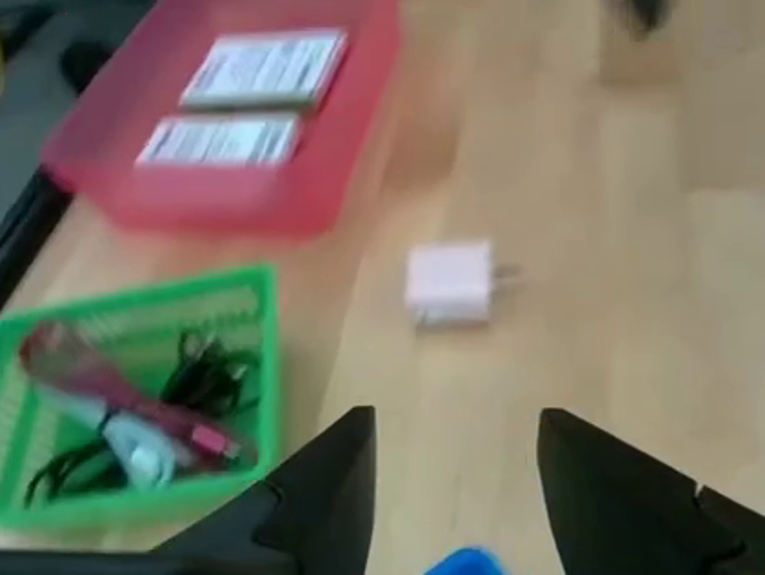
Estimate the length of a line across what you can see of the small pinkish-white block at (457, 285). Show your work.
True span: about 4.6 cm
Endpoints: (455, 240), (459, 325)
Span in the image = sqrt((459 - 455)^2 + (325 - 240)^2) = 85 px
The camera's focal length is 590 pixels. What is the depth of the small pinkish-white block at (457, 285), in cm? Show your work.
Depth = focal length * true span / span in the image = 590 * 4.6 / 85 = 31.9 cm
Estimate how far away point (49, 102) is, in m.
2.21
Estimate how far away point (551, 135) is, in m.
0.39
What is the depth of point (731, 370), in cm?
27.5
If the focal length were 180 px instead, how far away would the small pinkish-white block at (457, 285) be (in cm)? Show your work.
Depth = focal length * true span / span in the image = 180 * 4.6 / 85 = 9.7 cm
